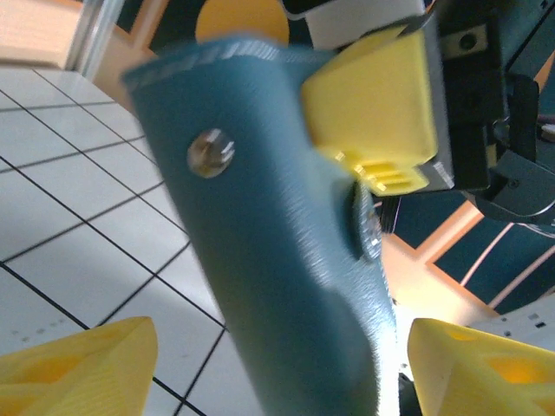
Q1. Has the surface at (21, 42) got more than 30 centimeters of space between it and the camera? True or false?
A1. true

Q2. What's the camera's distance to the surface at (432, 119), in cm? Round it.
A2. roughly 9 centimeters

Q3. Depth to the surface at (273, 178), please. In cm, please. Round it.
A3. roughly 6 centimeters

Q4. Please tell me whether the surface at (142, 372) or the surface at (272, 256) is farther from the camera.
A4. the surface at (142, 372)

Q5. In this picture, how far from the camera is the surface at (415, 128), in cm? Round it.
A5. roughly 9 centimeters

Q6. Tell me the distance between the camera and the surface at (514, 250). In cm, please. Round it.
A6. roughly 63 centimeters

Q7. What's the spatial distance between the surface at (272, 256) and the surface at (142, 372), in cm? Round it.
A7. roughly 5 centimeters

